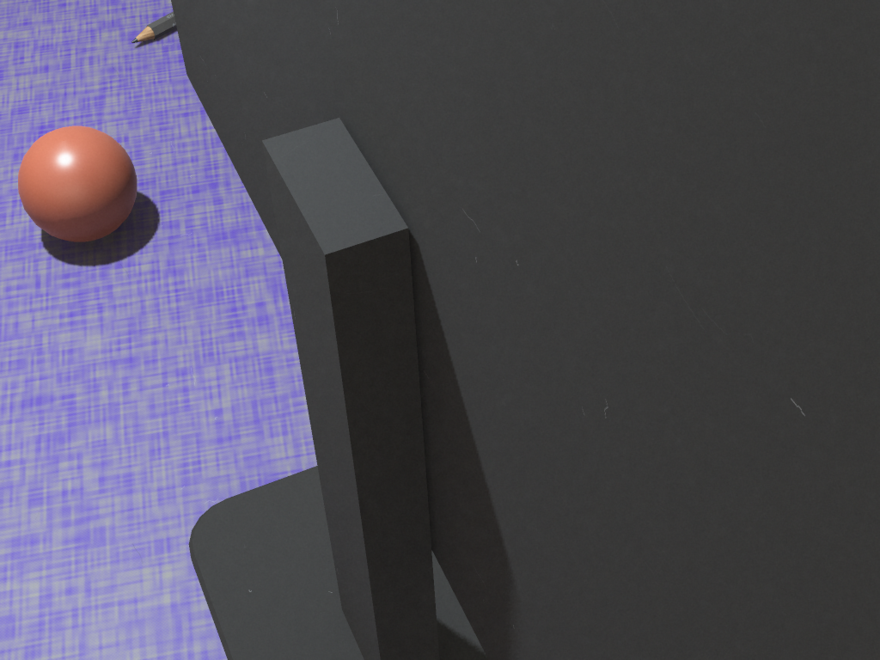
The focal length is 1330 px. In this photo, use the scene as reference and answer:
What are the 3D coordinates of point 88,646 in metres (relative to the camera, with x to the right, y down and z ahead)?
(-0.159, 0.143, 0.603)

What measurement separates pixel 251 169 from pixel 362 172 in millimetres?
229

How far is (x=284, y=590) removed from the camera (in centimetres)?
60.7

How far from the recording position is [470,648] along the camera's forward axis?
1.916ft

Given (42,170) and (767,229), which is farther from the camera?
(42,170)

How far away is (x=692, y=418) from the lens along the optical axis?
237 mm

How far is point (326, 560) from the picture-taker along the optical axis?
2.025 ft

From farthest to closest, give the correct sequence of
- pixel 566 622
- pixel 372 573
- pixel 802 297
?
pixel 372 573
pixel 566 622
pixel 802 297

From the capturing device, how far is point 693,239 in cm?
21.3

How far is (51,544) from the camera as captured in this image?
64.1 centimetres

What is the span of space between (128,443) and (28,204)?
0.163 m

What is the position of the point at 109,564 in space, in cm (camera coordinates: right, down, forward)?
(-15.7, 11.1, 63.2)

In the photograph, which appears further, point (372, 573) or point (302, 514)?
point (302, 514)

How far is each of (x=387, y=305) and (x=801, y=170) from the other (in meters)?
0.223

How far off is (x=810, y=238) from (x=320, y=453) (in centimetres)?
34.1

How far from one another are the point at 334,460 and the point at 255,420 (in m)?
0.223

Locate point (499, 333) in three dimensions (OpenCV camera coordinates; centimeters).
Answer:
(1.5, 0.1, 32.9)

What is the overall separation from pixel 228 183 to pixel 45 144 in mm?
116

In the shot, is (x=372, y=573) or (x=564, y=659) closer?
(x=564, y=659)

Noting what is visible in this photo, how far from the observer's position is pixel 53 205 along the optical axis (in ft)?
2.431

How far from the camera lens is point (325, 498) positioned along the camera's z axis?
0.531 meters

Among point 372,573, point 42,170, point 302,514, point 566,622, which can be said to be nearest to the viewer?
point 566,622

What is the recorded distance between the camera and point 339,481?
47.8cm
